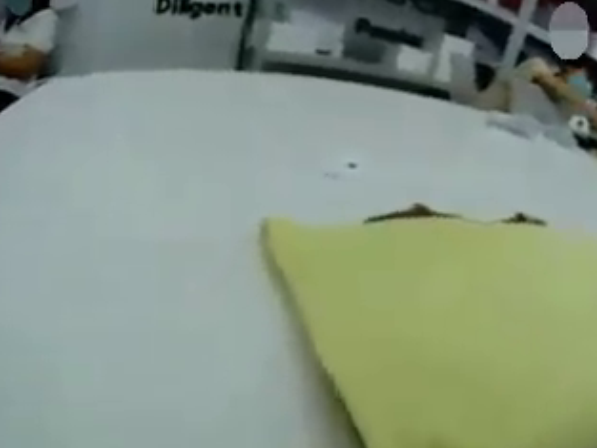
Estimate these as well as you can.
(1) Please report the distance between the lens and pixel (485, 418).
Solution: 13.0 centimeters
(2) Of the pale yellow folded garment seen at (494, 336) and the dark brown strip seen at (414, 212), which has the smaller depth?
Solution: the pale yellow folded garment
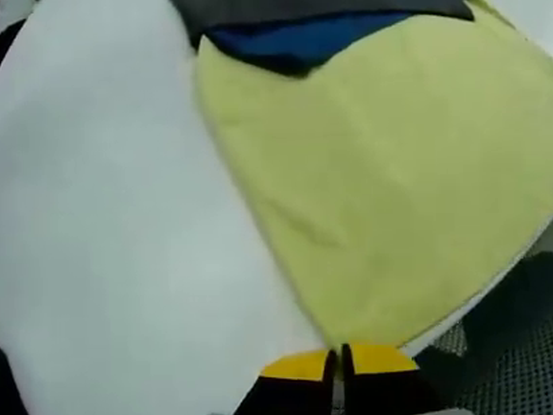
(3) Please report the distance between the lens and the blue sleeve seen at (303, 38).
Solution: 18.6 centimeters
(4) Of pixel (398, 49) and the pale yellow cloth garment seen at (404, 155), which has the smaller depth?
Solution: the pale yellow cloth garment seen at (404, 155)
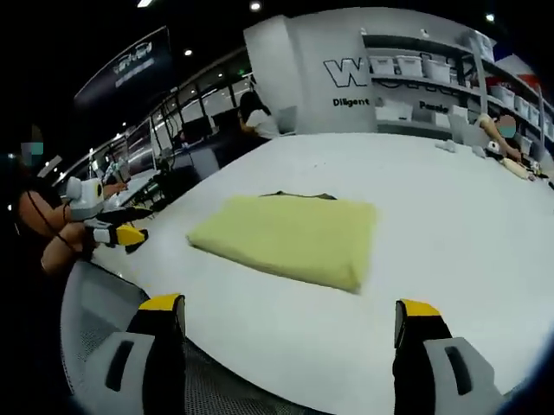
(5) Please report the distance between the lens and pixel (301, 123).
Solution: 233.0 centimeters
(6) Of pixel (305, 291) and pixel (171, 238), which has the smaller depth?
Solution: pixel (305, 291)
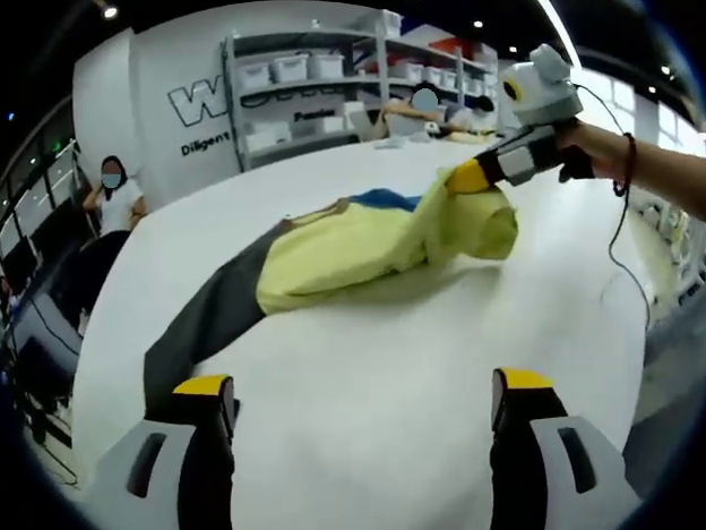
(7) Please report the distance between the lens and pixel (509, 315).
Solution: 20.2 centimeters
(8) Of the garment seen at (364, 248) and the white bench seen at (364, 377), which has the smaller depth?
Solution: the white bench
